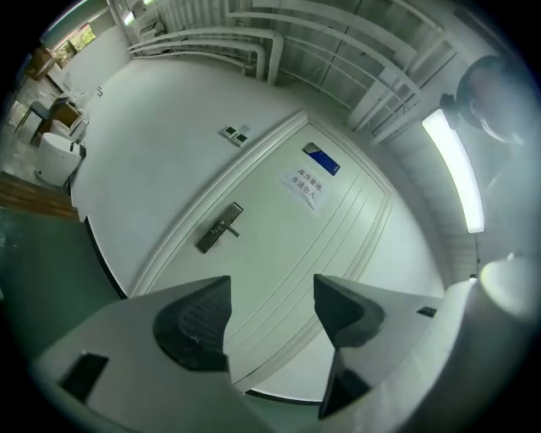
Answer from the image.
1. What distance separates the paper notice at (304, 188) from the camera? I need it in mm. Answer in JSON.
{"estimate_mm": 772}
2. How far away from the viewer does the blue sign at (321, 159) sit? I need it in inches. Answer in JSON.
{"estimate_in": 32.3}
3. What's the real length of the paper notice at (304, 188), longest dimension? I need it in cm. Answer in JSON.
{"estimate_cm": 28.4}
